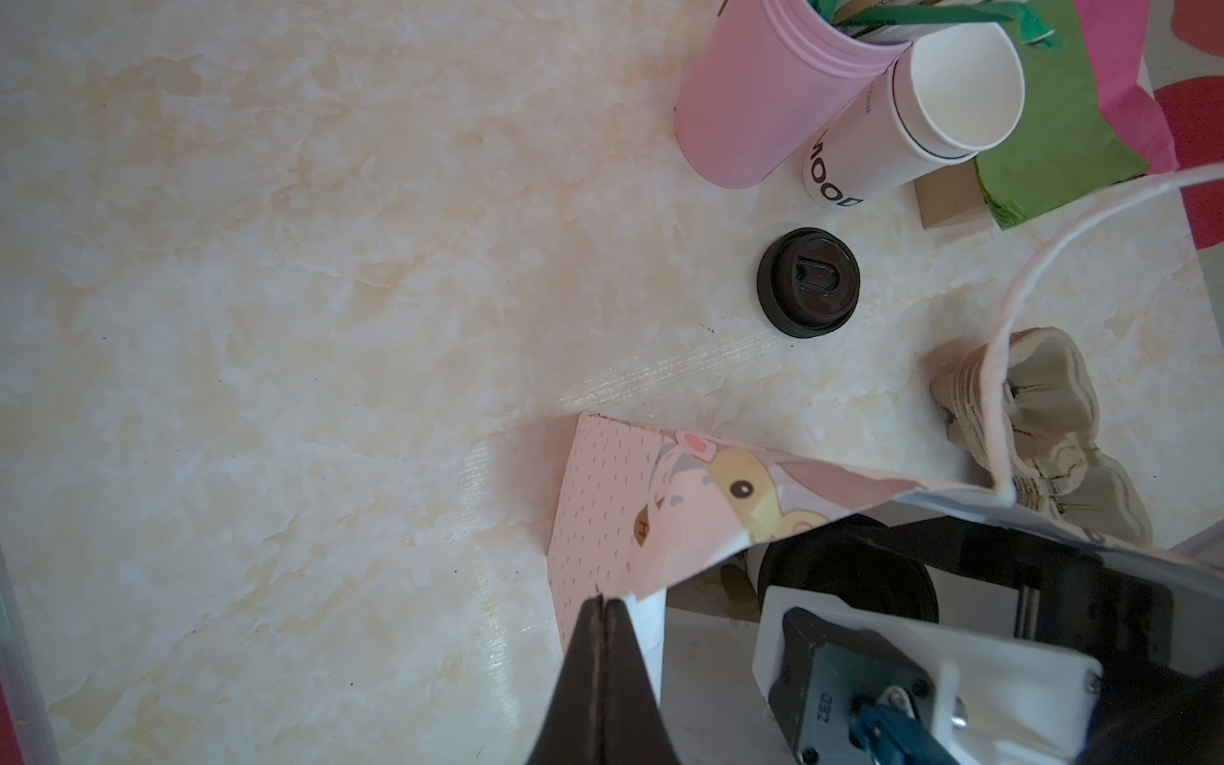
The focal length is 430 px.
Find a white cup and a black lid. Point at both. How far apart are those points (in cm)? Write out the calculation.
White cup: at (941, 107), depth ~ 27.5 cm
Black lid: at (809, 269), depth ~ 36.4 cm
Gap across the image ~ 8.8 cm
Depth gap = 36.4 - 27.5 = 8.9 cm
Total distance = sqrt(gap across the image**2 + depth gap**2) = sqrt(8.8**2 + 8.9**2) = 12.5 cm
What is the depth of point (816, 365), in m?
0.39
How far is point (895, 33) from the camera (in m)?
0.23
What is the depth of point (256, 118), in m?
0.32
